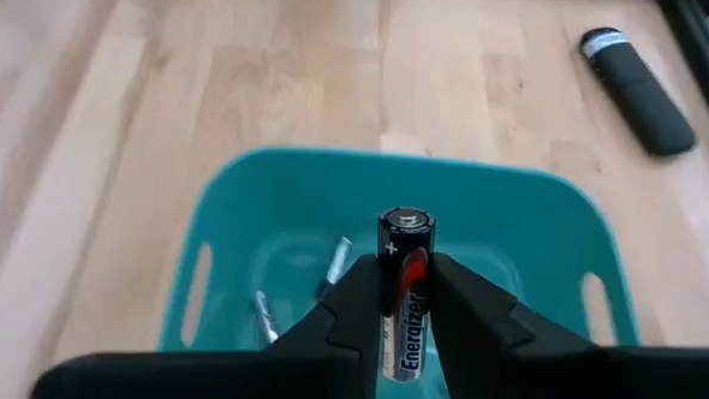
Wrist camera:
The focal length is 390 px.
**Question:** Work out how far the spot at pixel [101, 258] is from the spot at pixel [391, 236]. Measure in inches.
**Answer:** 8.9 inches

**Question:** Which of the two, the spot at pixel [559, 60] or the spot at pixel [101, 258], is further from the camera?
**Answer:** the spot at pixel [559, 60]

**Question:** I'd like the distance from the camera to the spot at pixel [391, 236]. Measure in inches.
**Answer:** 3.7 inches

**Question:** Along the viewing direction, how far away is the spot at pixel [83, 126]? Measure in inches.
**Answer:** 11.3 inches

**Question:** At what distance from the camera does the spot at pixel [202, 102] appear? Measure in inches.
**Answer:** 12.0 inches

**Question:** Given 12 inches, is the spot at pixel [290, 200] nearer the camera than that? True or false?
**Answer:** true

